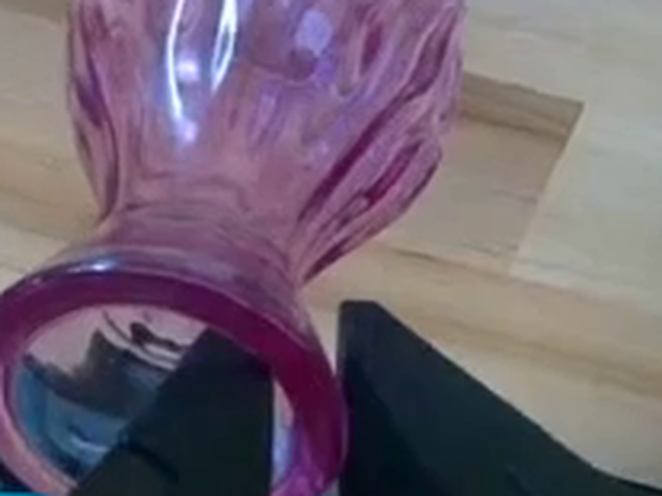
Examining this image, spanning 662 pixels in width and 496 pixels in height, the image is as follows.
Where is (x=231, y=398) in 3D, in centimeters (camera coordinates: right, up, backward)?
(-0.8, -1.2, -8.2)

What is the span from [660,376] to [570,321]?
0.082 ft

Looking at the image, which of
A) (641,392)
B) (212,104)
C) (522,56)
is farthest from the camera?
(641,392)

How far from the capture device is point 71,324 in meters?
0.104

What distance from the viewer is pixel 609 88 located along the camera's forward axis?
19.7 cm

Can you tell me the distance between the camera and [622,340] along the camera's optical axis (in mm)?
236

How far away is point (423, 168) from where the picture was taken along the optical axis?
0.135 metres

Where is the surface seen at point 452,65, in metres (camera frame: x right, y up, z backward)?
(0.016, 0.024, -0.139)

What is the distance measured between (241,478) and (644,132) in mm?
153

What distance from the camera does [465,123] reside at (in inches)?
8.05

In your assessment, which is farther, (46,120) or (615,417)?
(615,417)

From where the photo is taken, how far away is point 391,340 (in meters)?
0.097

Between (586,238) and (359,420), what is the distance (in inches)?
5.57

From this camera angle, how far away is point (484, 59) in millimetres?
196

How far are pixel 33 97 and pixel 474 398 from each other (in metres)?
0.151

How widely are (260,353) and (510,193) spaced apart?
130 mm

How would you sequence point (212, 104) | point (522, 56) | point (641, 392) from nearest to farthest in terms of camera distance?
point (212, 104) → point (522, 56) → point (641, 392)

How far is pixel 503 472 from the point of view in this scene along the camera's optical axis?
0.236ft

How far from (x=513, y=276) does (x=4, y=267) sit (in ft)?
0.381

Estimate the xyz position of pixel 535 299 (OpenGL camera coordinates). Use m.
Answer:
(0.043, -0.010, -0.231)

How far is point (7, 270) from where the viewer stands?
0.241 metres

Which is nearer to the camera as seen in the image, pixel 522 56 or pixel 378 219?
pixel 378 219
